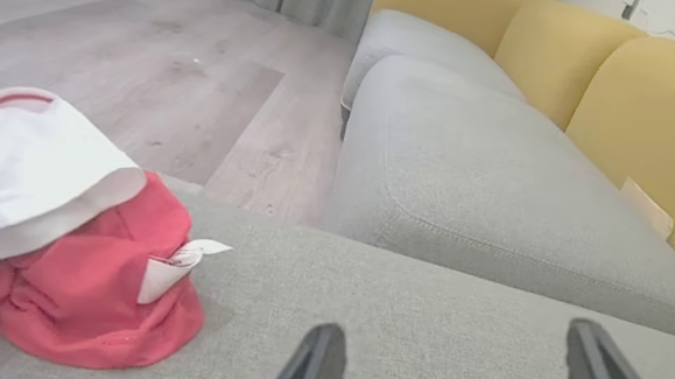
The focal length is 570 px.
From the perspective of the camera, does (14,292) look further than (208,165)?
No

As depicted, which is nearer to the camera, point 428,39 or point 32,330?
point 32,330

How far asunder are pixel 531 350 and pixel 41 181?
309 millimetres

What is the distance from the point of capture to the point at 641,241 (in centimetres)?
81.9

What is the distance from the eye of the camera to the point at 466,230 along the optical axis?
688 mm

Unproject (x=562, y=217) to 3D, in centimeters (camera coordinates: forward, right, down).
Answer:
(76.7, 31.4, 3.5)

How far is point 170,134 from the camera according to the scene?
1555mm

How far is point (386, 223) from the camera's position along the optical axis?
0.699m

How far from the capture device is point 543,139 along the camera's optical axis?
1246 mm

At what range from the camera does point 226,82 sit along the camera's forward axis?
212.6cm

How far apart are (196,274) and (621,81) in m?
1.402

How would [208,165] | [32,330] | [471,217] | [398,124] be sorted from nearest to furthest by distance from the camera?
[32,330], [471,217], [398,124], [208,165]

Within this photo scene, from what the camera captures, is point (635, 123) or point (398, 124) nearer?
point (398, 124)

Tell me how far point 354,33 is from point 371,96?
261.6cm

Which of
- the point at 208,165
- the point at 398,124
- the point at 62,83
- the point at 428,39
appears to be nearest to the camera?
the point at 398,124

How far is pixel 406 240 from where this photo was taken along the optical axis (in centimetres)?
67.9

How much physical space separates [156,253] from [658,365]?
1.270ft

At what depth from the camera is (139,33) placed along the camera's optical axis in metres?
2.294

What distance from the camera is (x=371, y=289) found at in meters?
0.403

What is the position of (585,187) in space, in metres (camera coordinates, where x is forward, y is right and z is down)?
(0.976, 0.441, -0.010)

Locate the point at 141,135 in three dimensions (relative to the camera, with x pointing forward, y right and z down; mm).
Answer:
(1499, -453, -118)

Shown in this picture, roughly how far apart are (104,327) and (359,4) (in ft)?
12.075

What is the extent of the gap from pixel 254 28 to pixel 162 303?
292.1 cm
